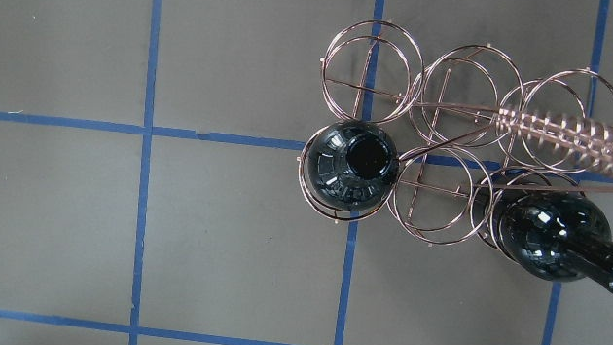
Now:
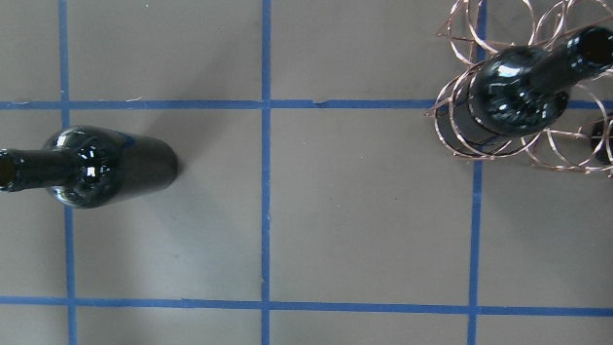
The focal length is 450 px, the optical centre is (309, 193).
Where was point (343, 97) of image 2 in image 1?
[226, 132]
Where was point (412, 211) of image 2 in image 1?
[285, 252]
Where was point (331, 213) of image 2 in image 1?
[205, 246]
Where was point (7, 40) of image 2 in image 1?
out of view
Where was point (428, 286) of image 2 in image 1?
[296, 326]
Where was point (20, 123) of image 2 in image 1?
out of view
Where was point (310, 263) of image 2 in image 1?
[181, 293]
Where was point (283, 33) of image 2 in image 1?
[170, 60]
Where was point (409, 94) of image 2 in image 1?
[292, 135]
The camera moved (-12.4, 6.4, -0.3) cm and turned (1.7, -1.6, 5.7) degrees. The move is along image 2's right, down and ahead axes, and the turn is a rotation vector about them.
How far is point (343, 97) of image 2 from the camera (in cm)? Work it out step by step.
Match in image 1: (226, 132)
Lens distortion: small
Corrected for the turn = (226, 132) rotated by (-1.7, 1.6, -5.7) degrees = (234, 154)
Parallax in x = 234 − 343 = -109 px
Pixels from centre = 234 − 309 = -75 px
Depth = (focal length × move right − pixels from centre × move ahead) / parallax = (450 × (-12.4) − (-75) × (-0.3)) / (-109) = (-5580 − 22.5) / (-109) = -5602.5 / (-109) = 51.4 cm
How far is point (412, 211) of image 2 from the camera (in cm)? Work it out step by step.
Match in image 1: (285, 252)
Lens distortion: small
Corrected for the turn = (285, 252) rotated by (-1.7, 1.6, -5.7) degrees = (304, 267)
Parallax in x = 304 − 412 = -108 px
Pixels from centre = 304 − 309 = -5 px
Depth = (focal length × move right − pixels from centre × move ahead) / parallax = (450 × (-12.4) − (-5) × (-0.3)) / (-108) = (-5580 − 1.5) / (-108) = -5581.5 / (-108) = 51.7 cm
